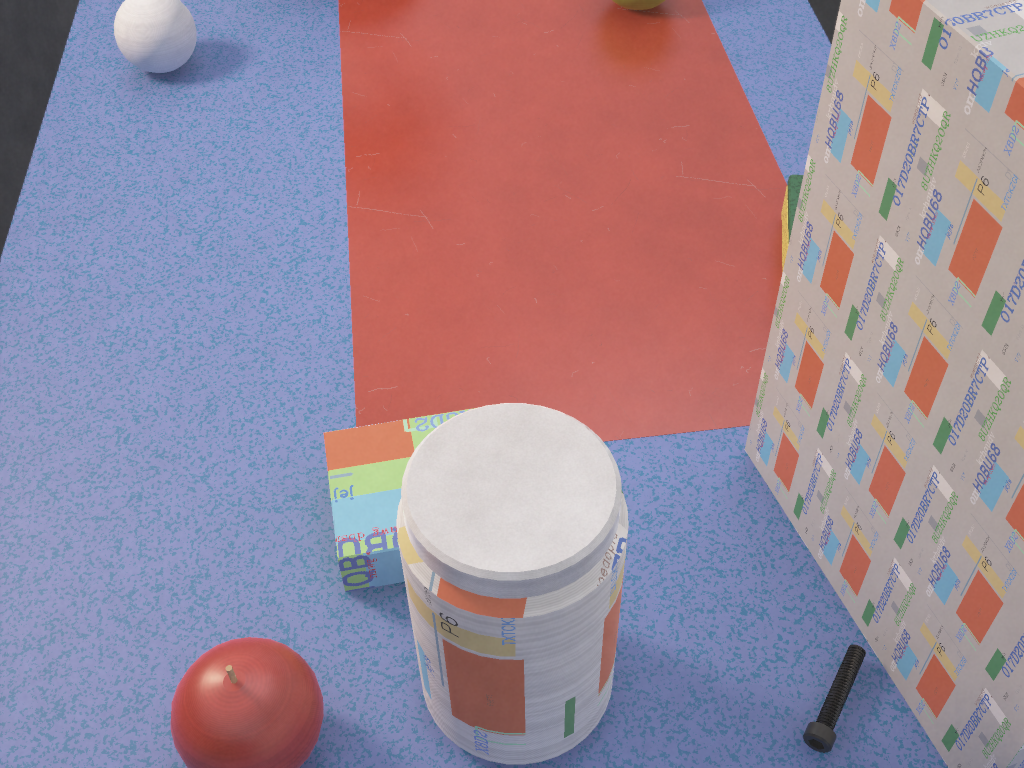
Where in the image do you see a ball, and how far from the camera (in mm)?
(155,34), 785 mm

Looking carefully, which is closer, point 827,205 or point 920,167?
point 920,167

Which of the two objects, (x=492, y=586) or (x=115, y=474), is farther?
(x=115, y=474)

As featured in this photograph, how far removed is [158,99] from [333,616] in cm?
45.2

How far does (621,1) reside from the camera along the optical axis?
85.2 cm

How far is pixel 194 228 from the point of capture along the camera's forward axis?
0.707 meters

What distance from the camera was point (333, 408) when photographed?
605 millimetres

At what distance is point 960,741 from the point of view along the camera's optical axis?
0.451m

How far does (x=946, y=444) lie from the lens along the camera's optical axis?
1.329 ft

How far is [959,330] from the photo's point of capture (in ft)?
1.245

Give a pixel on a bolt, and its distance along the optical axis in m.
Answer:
(834, 702), 0.477 m

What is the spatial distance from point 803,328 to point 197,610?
303 millimetres

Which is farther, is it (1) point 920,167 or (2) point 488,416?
(2) point 488,416

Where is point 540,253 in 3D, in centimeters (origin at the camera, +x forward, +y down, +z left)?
(68.5, -7.9, -1.7)

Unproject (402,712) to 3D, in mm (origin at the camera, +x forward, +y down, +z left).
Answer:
(488, 142, 47)

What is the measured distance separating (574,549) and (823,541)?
19.4 centimetres

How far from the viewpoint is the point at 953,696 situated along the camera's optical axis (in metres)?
0.447

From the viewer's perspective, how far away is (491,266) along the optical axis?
2.224 feet

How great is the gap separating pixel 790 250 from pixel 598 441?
0.452 ft
